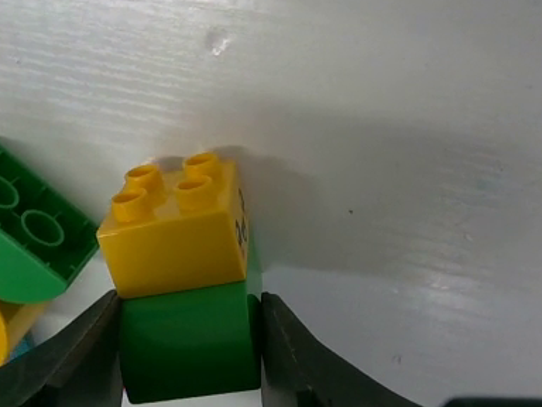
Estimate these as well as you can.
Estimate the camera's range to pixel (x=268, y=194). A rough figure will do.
16 cm

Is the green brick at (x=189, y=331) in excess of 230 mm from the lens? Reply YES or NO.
NO

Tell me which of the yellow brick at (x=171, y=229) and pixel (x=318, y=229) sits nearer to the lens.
The yellow brick at (x=171, y=229)

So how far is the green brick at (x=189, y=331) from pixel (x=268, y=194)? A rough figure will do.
5 cm

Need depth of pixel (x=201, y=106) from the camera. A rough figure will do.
15 cm

